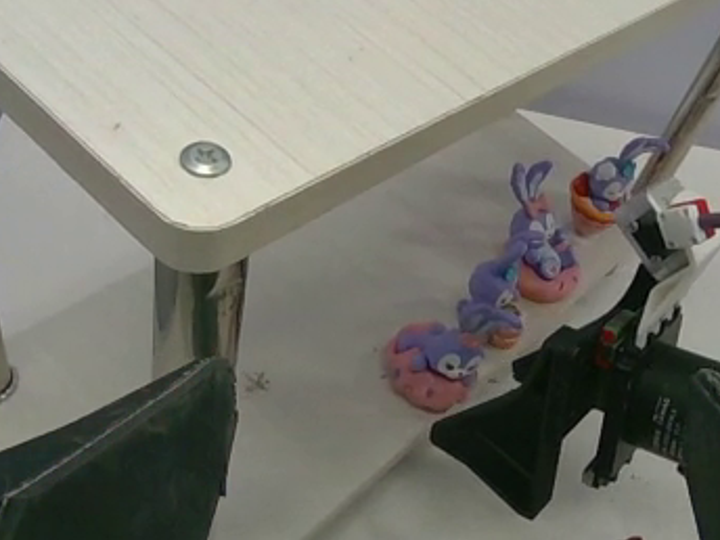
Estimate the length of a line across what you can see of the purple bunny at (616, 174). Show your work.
Actual size: about 6.4 cm
Endpoints: (590, 201), (652, 139)
Apparent size = sqrt((652 - 590)^2 + (201 - 139)^2) = 88 px
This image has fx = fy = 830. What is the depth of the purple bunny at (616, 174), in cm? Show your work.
Depth = focal length * actual size / apparent size = 830 * 6.4 / 88 = 60.4 cm
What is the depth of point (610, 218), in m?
0.626
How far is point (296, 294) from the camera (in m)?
0.541
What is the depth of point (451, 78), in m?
0.251
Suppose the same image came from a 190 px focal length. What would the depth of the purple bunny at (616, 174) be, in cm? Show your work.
Depth = focal length * actual size / apparent size = 190 * 6.4 / 88 = 13.8 cm
